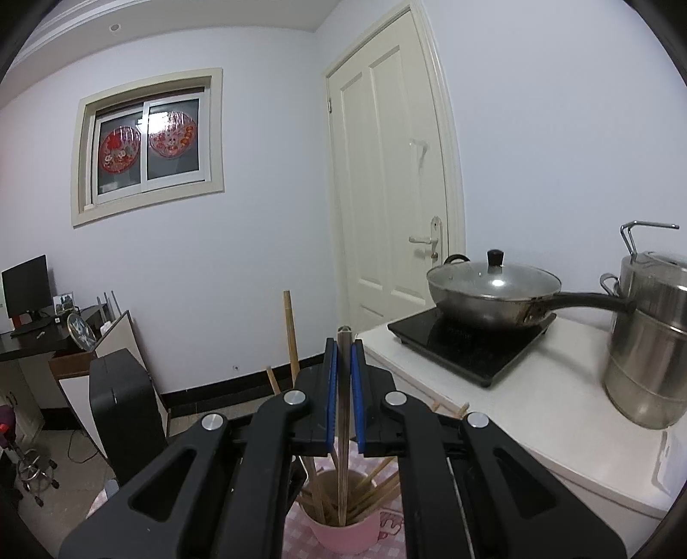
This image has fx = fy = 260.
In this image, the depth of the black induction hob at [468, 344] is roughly 45.9 centimeters.
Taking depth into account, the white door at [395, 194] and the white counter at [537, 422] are 103.3 centimeters apart.
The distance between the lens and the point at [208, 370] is 147.7 centimeters.
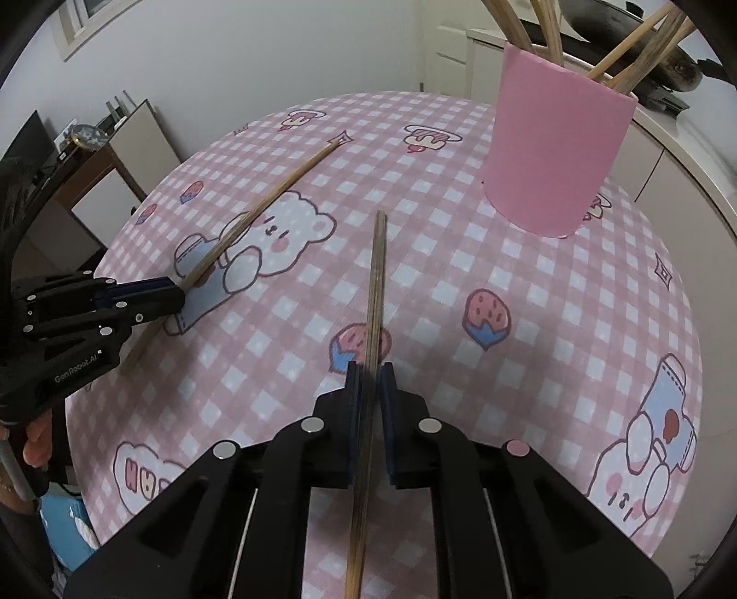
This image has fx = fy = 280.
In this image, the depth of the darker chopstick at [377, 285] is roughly 15.1 centimeters.
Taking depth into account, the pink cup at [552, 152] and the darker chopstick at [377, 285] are 11.9 centimeters apart.
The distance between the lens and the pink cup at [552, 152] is 10.7 centimeters.
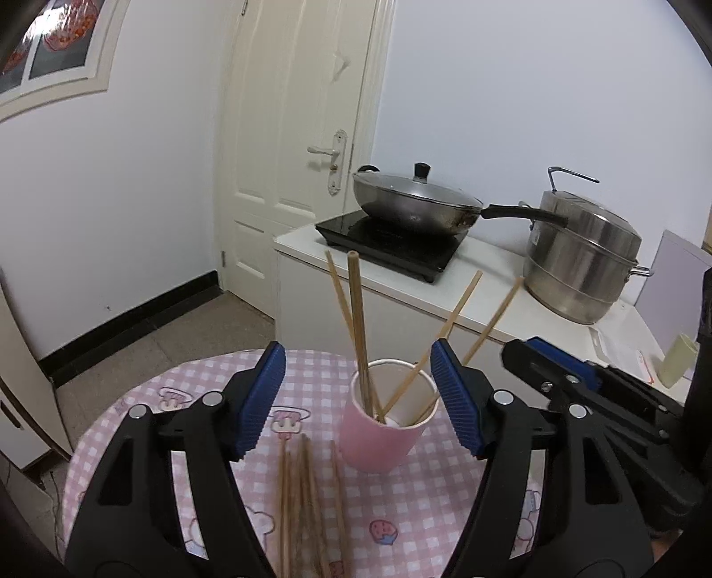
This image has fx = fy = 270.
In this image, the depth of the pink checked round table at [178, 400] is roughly 26.5 centimeters.
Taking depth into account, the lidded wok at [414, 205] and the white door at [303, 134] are 73.3 centimeters apart.
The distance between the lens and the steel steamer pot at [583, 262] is 40.3 centimeters.
